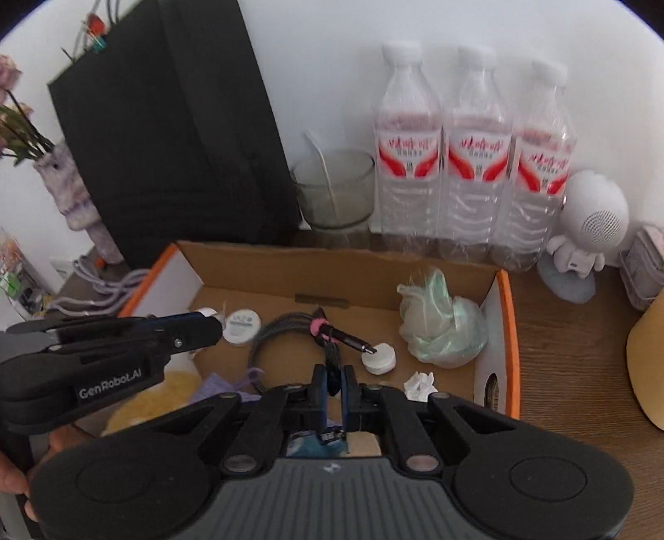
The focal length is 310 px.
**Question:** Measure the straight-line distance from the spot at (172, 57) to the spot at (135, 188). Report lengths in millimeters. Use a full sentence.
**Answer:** Measured point to point, the spot at (172, 57) and the spot at (135, 188) are 173 millimeters apart.

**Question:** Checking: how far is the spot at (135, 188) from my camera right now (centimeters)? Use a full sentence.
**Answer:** In camera coordinates, the spot at (135, 188) has a depth of 28 centimeters.

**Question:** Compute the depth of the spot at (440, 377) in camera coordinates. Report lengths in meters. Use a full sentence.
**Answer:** The spot at (440, 377) lies at roughly 0.24 meters from the camera.

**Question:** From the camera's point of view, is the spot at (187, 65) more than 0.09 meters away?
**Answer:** yes

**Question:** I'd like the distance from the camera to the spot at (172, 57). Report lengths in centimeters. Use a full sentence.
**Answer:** Looking through the camera, the spot at (172, 57) is about 15 centimeters away.

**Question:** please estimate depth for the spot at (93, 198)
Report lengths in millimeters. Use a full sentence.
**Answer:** Measured from the camera, the spot at (93, 198) is 309 millimeters away.

